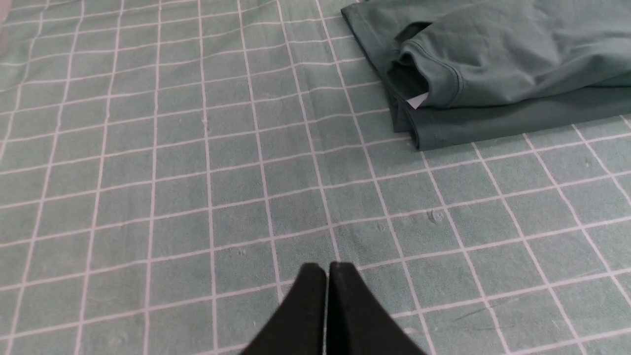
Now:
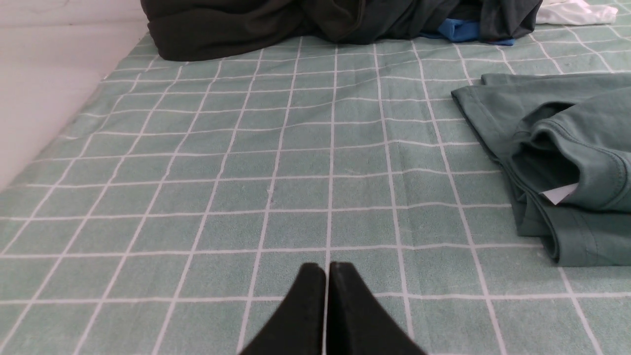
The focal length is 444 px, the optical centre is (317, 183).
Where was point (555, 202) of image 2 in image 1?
[415, 107]
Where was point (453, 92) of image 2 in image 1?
[342, 10]
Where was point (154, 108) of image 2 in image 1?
[72, 51]
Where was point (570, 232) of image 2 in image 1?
[425, 127]
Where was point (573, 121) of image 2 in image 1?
[428, 39]
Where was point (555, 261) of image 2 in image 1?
[417, 148]
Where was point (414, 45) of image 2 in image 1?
out of view
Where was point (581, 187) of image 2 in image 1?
[430, 95]
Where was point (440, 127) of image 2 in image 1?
[335, 46]
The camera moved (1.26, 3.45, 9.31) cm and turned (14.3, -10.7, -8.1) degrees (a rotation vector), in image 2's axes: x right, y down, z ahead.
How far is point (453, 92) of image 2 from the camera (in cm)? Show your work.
In image 1: (342, 10)
Lens distortion: small
Without the rotation = (342, 10) rotated by (-14.3, 10.7, 8.1) degrees = (439, 136)
Disparity in y = 136 - 92 = 44 px
Pixels from centre = 136 - 183 = -47 px
Depth = (focal length * move down - pixels from centre * move ahead) / disparity = (444 * 3.45 - (-47) * 9.31) / 44 = (1531.8 - (-437.57)) / 44 = 1969.37 / 44 = 44.8 cm
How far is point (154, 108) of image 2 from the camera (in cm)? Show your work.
In image 1: (72, 51)
Lens distortion: small
Without the rotation = (72, 51) rotated by (-14.3, 10.7, 8.1) degrees = (190, 147)
Disparity in y = 147 - 108 = 39 px
Pixels from centre = 147 - 183 = -36 px
Depth = (focal length * move down - pixels from centre * move ahead) / disparity = (444 * 3.45 - (-36) * 9.31) / 39 = (1531.8 - (-335.16)) / 39 = 1866.96 / 39 = 47.9 cm
